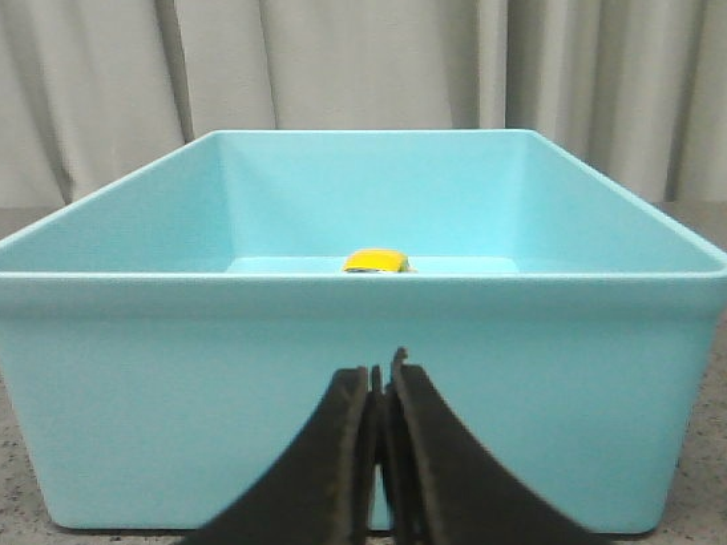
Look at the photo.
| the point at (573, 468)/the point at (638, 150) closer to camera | The point at (573, 468) |
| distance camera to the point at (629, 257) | 0.271 metres |
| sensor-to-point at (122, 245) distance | 0.311 metres |
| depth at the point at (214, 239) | 0.461 metres |
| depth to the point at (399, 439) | 0.101 metres |
